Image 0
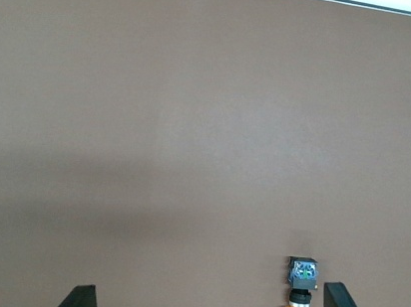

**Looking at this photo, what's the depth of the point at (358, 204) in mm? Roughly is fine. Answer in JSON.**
{"value_mm": 550}

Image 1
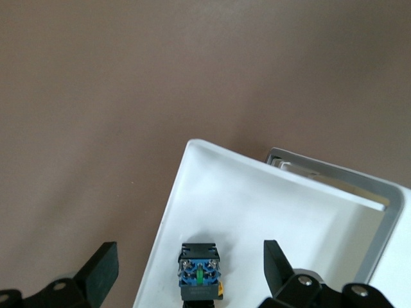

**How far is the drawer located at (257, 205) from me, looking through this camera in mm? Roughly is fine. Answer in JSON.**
{"value_mm": 235}

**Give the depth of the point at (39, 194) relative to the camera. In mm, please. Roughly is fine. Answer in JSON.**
{"value_mm": 433}

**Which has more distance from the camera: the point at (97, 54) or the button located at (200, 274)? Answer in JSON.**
{"value": "point at (97, 54)"}

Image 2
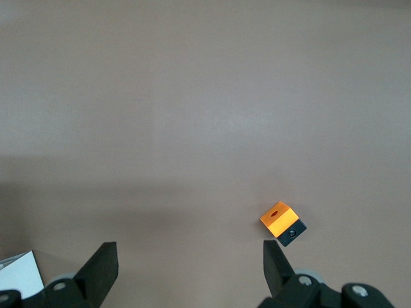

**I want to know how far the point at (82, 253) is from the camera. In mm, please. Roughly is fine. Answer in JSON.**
{"value_mm": 633}

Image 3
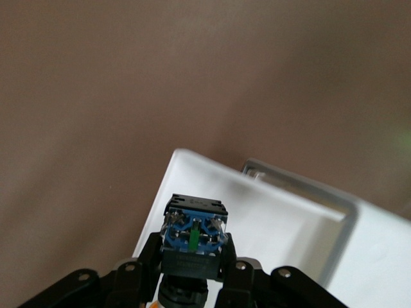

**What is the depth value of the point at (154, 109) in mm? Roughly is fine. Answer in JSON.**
{"value_mm": 434}

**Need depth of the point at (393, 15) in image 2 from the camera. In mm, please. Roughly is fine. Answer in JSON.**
{"value_mm": 638}

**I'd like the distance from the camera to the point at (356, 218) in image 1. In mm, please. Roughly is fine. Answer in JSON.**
{"value_mm": 224}

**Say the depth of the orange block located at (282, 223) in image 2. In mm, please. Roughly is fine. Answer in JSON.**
{"value_mm": 569}

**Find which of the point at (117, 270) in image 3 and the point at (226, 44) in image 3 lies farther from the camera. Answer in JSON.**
{"value": "point at (226, 44) in image 3"}

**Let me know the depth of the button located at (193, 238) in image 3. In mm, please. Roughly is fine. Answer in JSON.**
{"value_mm": 134}

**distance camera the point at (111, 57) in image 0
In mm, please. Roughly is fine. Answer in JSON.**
{"value_mm": 540}

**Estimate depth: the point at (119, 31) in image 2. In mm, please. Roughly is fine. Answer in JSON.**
{"value_mm": 614}

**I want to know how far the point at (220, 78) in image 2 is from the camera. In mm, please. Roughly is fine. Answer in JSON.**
{"value_mm": 628}

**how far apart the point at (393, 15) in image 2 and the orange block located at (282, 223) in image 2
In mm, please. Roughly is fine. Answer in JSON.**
{"value_mm": 609}

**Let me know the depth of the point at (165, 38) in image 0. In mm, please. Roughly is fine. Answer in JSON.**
{"value_mm": 542}

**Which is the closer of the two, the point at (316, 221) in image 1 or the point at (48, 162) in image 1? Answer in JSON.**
{"value": "point at (316, 221) in image 1"}

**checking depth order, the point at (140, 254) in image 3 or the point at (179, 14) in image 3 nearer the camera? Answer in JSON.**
{"value": "point at (140, 254) in image 3"}

